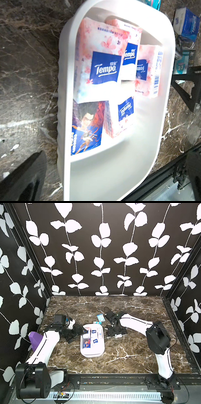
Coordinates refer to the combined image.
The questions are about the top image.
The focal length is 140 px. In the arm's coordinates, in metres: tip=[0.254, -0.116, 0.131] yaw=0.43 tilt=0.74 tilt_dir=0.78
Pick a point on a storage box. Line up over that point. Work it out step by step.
Storage box: at (118, 176)
Going straight down, the gripper lands at: (72, 115)
Offset right in the picture ≈ 0.062 m
Offset up in the picture ≈ -0.116 m
Picture right, in the arm's axes = (cos(yaw), sin(yaw)) = (cos(0.43), sin(0.43)) = (0.909, 0.417)
Picture up, in the arm's axes = (-sin(yaw), cos(yaw)) = (-0.417, 0.909)
Move = offset right * picture right + offset up * picture up = 0.062 * (0.909, 0.417) + (-0.116) * (-0.417, 0.909) = (0.105, -0.080) m
New position = tip + move = (0.254, -0.116) + (0.105, -0.080) = (0.359, -0.196) m
Length of the move = sqrt(0.105^2 + (-0.080)^2) = 0.132 m
Lined up to begin with (within 0.02 m)? 0.132 >= 0.02, so no
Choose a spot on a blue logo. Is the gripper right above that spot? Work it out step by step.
Blue logo: at (103, 63)
Going straight down, the gripper lands at: (72, 115)
Offset right in the picture ≈ 0.023 m
Offset up in the picture ≈ 0.055 m
Picture right, in the arm's axes = (cos(yaw), sin(yaw)) = (cos(0.43), sin(0.43)) = (0.909, 0.417)
Picture up, in the arm's axes = (-sin(yaw), cos(yaw)) = (-0.417, 0.909)
Move = offset right * picture right + offset up * picture up = 0.023 * (0.909, 0.417) + 0.055 * (-0.417, 0.909) = (-0.002, 0.060) m
New position = tip + move = (0.254, -0.116) + (-0.002, 0.060) = (0.252, -0.056) m
Length of the move = sqrt((-0.002)^2 + 0.060^2) = 0.060 m
Lined up (within 0.02 m)? 0.060 >= 0.02, so no
